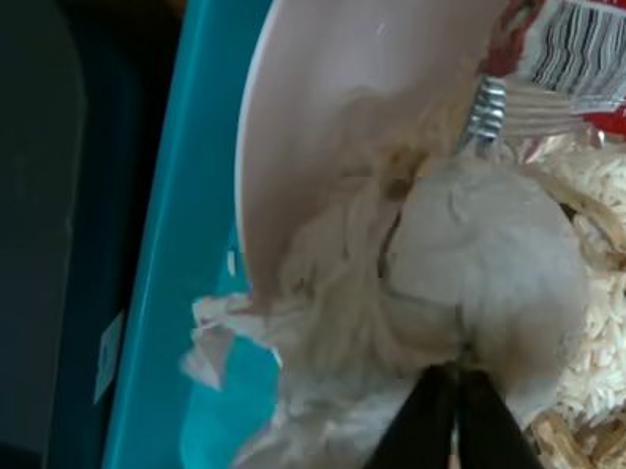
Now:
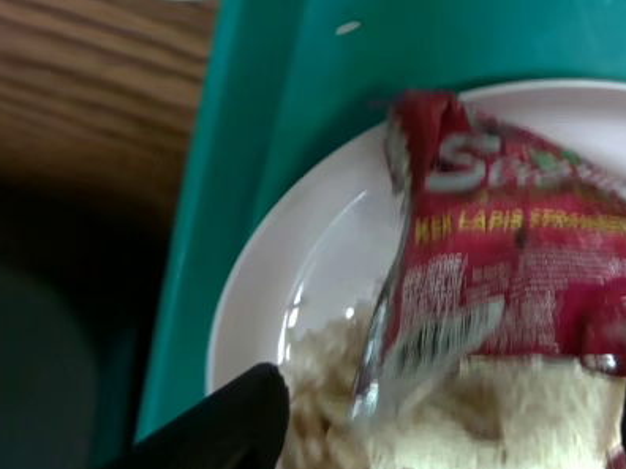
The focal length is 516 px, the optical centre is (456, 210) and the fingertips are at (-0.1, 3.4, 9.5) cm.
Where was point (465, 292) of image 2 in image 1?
out of view
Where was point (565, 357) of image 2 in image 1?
out of view
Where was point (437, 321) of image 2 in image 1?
[592, 6]
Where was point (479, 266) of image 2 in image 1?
out of view
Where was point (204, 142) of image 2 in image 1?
out of view
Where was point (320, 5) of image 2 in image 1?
out of view
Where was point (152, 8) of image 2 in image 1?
out of view
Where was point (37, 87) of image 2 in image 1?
out of view
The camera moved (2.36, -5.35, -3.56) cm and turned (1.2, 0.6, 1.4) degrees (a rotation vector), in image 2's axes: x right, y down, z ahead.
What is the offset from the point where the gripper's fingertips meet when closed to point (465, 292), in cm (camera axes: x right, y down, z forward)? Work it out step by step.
Match in image 1: out of view, so can't triangulate
Depth: about 11.1 cm
Right of the camera = (x - centre x) * depth / focal length = (465 - 456) * 11.1 / 516 = 0.2 cm
Down from the camera = (y - centre y) * depth / focal length = (292 - 210) * 11.1 / 516 = 1.8 cm
Offset = (right, down, depth) - fingertips = (0.2, 1.8, 11.1) - (-0.1, 3.4, 9.5) = (0.3, -1.6, 1.6) cm
Between the fingers? no
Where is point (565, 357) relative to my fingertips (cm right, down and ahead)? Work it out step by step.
Match in image 1: out of view, so can't triangulate
Depth: about 13.5 cm
Right of the camera = (x - centre x) * depth / focal length = (565 - 456) * 13.5 / 516 = 2.9 cm
Down from the camera = (y - centre y) * depth / focal length = (357 - 210) * 13.5 / 516 = 3.8 cm
Offset = (right, down, depth) - fingertips = (2.9, 3.8, 13.5) - (-0.1, 3.4, 9.5) = (3.0, 0.4, 4.0) cm
Between the fingers? no
